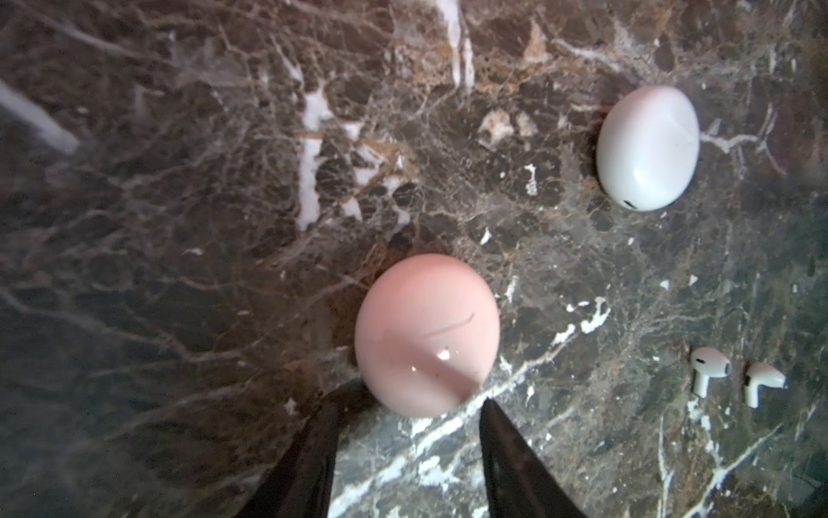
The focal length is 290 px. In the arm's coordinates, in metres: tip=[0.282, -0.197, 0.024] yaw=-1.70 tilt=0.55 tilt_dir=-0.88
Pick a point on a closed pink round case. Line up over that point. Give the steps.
Closed pink round case: at (425, 333)
Going straight down, the gripper lands at: (402, 418)
Offset right in the picture ≈ 0.004 m
Offset up in the picture ≈ 0.028 m
Picture right, in the arm's axes = (cos(yaw), sin(yaw)) = (cos(-1.70), sin(-1.70)) = (-0.129, -0.992)
Picture up, in the arm's axes = (-sin(yaw), cos(yaw)) = (0.992, -0.129)
Move = offset right × picture right + offset up × picture up = 0.004 × (-0.129, -0.992) + 0.028 × (0.992, -0.129) = (0.027, -0.008) m
Goal = tip + move = (0.282, -0.197) + (0.027, -0.008) = (0.309, -0.205) m
Distance to move = √(0.027² + (-0.008)²) = 0.028 m
Already lined up (within 0.02 m)? 0.028 ≥ 0.02, so no
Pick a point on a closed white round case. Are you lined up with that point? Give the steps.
Closed white round case: at (647, 147)
Going straight down, the gripper lands at: (402, 418)
Offset right in the picture ≈ 0.104 m
Offset up in the picture ≈ 0.087 m
Picture right, in the arm's axes = (cos(yaw), sin(yaw)) = (cos(-1.70), sin(-1.70)) = (-0.129, -0.992)
Picture up, in the arm's axes = (-sin(yaw), cos(yaw)) = (0.992, -0.129)
Move = offset right × picture right + offset up × picture up = 0.104 × (-0.129, -0.992) + 0.087 × (0.992, -0.129) = (0.073, -0.114) m
Goal = tip + move = (0.282, -0.197) + (0.073, -0.114) = (0.355, -0.311) m
Distance to move = √(0.073² + (-0.114)²) = 0.135 m
Lined up (within 0.02 m)? 0.135 ≥ 0.02, so no
